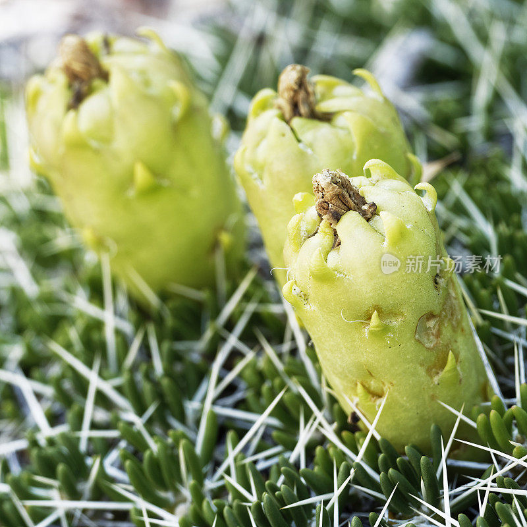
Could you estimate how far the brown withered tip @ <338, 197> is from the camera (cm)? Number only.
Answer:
11.9
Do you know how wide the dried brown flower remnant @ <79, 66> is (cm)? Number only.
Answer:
0.7
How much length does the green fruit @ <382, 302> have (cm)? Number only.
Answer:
3.9
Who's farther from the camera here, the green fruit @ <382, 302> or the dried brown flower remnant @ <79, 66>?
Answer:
dried brown flower remnant
